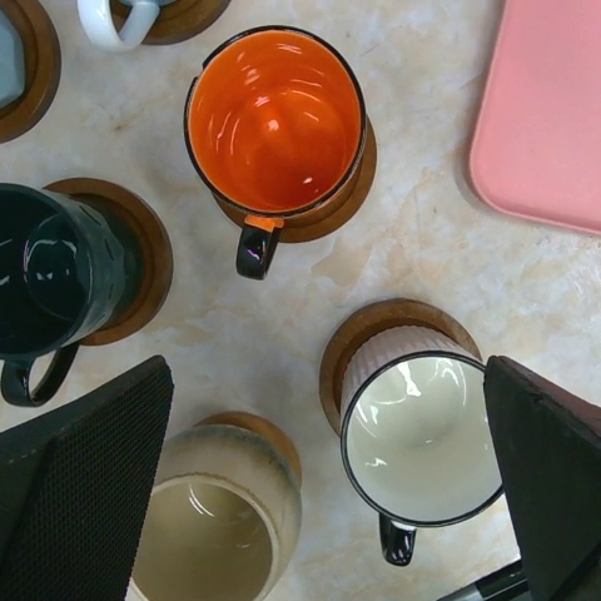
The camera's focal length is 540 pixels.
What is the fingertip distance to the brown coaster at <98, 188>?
About 10.4 inches
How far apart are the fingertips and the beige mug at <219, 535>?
About 9.9 inches
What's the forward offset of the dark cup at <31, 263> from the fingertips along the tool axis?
About 6.2 inches
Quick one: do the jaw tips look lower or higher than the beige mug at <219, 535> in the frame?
Higher
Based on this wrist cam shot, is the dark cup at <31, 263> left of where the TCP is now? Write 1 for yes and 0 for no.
1
